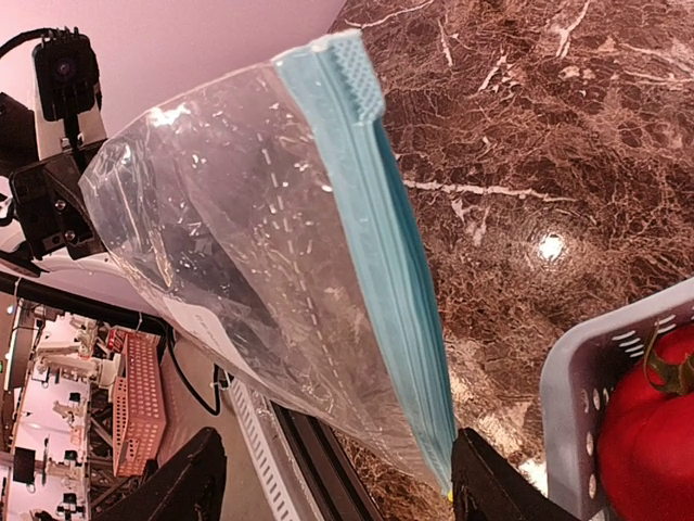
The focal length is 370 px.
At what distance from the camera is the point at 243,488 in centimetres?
36.1

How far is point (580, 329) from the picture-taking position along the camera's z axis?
0.315 ft

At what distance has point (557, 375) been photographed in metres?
0.098

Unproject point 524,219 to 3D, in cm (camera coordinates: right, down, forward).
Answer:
(11.5, -2.5, 20.9)

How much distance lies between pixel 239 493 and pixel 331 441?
0.607ft

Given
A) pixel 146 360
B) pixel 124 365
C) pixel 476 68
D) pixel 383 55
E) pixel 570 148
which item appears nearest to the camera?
pixel 570 148

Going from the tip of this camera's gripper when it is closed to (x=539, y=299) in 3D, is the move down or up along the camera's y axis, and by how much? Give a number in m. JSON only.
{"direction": "up", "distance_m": 0.031}

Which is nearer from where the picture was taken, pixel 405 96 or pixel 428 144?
pixel 428 144

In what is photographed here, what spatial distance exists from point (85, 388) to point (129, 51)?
156.83 inches

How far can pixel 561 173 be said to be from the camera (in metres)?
0.194

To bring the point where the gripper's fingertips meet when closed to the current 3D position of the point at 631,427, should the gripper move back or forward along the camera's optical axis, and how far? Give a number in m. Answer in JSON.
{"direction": "back", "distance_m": 0.018}

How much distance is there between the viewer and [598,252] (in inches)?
6.53

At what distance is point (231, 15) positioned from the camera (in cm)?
53.1

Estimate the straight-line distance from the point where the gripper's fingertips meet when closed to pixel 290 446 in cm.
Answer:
26.3

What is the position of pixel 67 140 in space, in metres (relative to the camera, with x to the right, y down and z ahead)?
(-0.170, -0.076, 0.183)

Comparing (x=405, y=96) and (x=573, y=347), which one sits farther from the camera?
(x=405, y=96)

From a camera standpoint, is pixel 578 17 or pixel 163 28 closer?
pixel 578 17

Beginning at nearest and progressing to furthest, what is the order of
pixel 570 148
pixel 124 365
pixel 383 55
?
pixel 570 148
pixel 383 55
pixel 124 365

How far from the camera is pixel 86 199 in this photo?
0.148 m

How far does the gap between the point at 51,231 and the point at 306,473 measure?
0.282 metres

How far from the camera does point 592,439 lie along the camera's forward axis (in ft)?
0.304

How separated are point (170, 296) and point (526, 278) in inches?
7.34

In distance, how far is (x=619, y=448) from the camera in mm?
76

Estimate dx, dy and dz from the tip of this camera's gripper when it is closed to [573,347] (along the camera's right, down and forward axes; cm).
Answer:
(7.2, -2.5, 0.3)

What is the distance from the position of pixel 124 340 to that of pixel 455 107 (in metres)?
0.919

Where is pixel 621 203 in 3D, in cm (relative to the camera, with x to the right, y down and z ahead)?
(15.5, -3.1, 15.9)

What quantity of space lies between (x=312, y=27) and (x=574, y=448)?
71.7 cm
